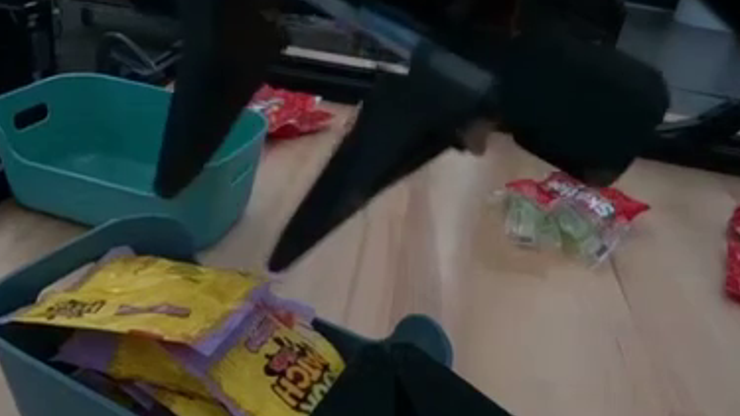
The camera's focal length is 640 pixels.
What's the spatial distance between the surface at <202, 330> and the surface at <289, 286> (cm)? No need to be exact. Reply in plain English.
It's about 15cm.
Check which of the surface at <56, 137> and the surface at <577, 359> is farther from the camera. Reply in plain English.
the surface at <56, 137>
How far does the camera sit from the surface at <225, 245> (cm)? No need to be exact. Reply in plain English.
Maybe 38cm.
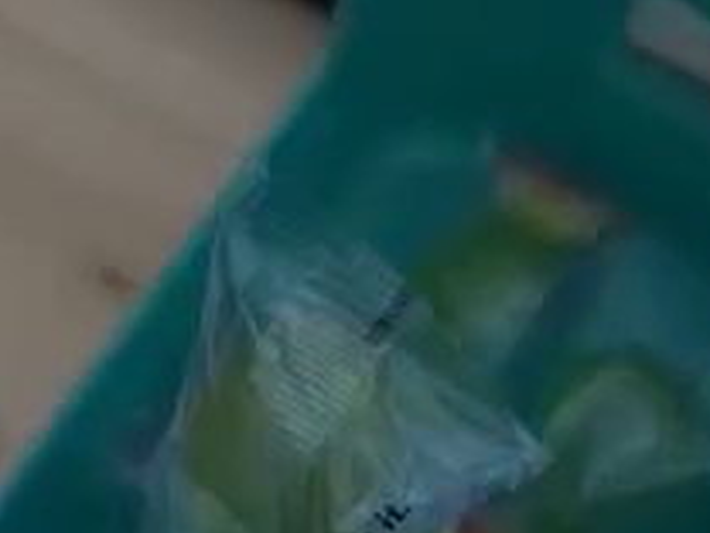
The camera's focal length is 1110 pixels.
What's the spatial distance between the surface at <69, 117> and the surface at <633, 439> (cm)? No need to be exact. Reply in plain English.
It's about 12cm.
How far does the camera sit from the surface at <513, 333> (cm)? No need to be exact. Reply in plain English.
Maybe 19cm.
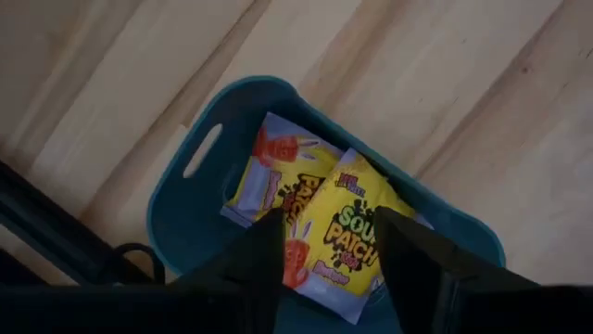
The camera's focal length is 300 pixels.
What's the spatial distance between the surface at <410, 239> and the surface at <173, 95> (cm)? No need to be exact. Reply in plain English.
It's about 17cm.
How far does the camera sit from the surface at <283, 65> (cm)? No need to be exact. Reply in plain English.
Maybe 18cm.
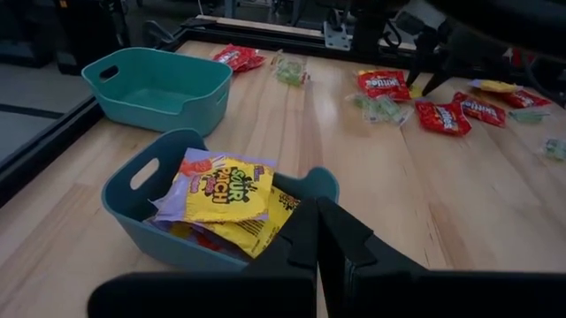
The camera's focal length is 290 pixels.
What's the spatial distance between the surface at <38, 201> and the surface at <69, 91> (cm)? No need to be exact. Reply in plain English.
It's about 214cm.
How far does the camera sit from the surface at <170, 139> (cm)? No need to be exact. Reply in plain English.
Maybe 24cm.
